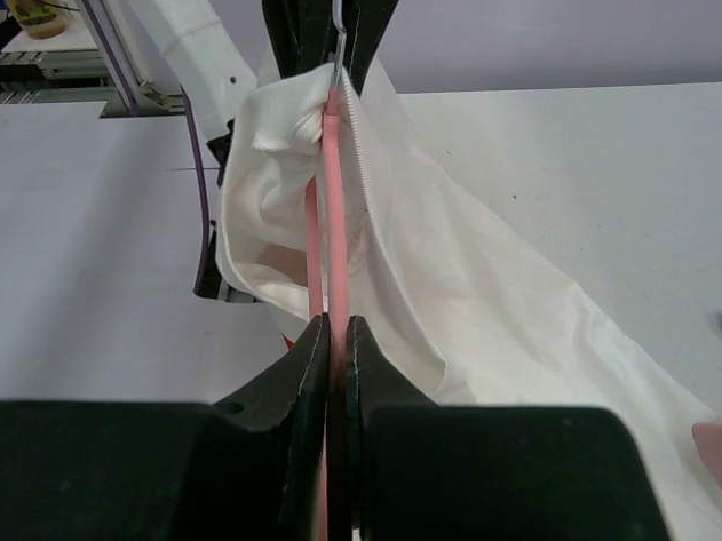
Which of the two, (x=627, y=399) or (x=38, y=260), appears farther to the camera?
(x=38, y=260)

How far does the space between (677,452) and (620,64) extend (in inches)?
24.28

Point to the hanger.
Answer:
[334,200]

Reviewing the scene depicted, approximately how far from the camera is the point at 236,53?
1.361 feet

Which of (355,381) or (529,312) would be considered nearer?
(355,381)

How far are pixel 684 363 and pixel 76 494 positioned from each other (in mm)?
502

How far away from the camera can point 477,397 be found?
1.297ft

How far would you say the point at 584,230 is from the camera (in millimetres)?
520

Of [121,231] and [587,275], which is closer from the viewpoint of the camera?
[587,275]

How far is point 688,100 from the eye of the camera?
0.676 meters

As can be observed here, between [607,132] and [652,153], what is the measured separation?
68 mm

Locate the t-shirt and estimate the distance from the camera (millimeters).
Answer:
(486, 303), 455 millimeters

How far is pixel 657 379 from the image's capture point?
399 millimetres

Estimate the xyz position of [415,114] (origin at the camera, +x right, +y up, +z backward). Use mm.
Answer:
(84, 237, -685)

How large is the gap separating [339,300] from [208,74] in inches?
13.53

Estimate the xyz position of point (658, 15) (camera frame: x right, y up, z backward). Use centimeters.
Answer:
(44.0, 37.7, -66.0)

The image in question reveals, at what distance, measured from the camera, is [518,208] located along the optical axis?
0.548 metres

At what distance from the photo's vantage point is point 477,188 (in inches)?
22.66

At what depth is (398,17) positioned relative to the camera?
0.666m
